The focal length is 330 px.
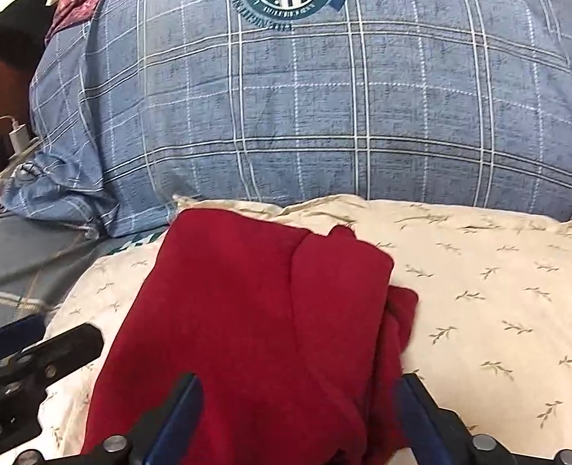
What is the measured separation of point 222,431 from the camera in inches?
5.10

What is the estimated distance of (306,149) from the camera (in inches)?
15.55

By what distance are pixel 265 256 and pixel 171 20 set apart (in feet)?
1.330

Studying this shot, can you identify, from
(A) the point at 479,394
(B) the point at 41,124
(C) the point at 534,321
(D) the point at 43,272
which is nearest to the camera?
(A) the point at 479,394

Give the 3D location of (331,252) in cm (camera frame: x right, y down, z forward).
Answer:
(3.1, 1.4, 22.4)

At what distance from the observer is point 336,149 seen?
385mm

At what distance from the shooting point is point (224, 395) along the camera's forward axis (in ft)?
0.482

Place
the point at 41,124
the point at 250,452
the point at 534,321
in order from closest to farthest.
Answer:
the point at 250,452 → the point at 534,321 → the point at 41,124

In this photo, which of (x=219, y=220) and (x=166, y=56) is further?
(x=166, y=56)

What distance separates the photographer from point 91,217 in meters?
0.463

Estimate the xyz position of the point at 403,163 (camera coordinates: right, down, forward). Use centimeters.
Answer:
(13.9, -8.7, 37.2)

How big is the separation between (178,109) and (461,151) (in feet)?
1.214

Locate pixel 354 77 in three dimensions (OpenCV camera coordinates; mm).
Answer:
(80, -192, 364)

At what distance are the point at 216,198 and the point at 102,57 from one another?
0.333 m

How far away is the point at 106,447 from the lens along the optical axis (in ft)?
0.196

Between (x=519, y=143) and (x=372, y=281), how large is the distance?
0.977ft

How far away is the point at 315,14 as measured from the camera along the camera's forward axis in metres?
0.351

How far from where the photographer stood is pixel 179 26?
1.286 ft

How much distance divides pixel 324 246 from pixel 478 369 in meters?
0.143

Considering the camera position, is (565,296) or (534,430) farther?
(565,296)

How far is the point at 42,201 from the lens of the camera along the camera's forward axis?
0.414 m

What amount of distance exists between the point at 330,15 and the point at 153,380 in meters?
0.425

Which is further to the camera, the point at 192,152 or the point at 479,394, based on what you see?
the point at 192,152
